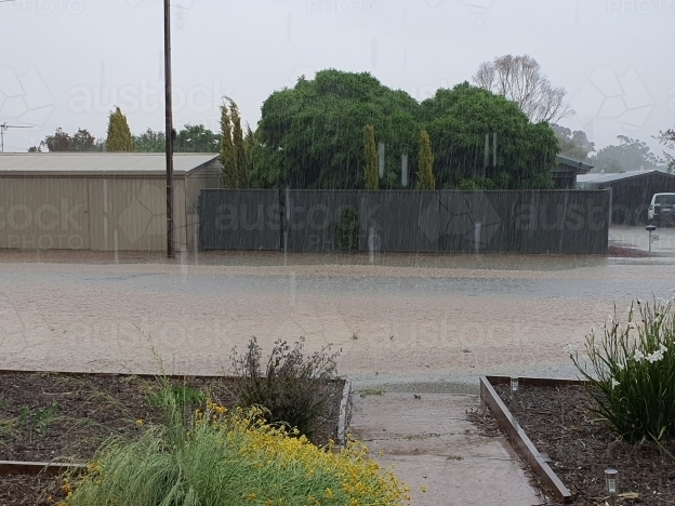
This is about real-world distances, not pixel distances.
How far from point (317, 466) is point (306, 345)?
641 cm

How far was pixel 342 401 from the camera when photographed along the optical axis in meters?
7.08

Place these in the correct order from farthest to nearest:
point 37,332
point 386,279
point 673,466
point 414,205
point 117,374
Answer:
point 414,205, point 386,279, point 37,332, point 117,374, point 673,466

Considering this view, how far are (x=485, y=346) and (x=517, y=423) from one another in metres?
4.23

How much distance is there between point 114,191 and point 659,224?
2729cm

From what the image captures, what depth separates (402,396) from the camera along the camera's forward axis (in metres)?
7.87

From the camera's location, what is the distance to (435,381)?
8.61m

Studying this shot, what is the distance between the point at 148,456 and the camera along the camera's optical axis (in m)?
3.77

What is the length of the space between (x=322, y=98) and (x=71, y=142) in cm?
3822

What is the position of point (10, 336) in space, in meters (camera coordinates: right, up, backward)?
(-3.89, -1.00, -10.98)

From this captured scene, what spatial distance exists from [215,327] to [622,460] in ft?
24.2

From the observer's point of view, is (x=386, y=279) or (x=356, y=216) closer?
(x=386, y=279)

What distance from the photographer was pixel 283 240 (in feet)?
88.2

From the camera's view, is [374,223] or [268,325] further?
[374,223]

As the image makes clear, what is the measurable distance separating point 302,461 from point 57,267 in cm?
1882

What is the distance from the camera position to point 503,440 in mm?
6211

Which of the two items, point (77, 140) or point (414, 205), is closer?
point (414, 205)

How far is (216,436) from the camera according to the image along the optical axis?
4.16 m

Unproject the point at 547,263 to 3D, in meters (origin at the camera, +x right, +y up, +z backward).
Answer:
(5.44, -0.27, -23.06)

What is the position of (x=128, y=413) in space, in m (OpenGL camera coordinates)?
(-1.43, -1.10, -6.24)

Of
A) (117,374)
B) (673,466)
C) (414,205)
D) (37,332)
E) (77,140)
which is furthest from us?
(77,140)

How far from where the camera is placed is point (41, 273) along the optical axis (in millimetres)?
20334

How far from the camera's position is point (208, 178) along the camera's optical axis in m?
29.3
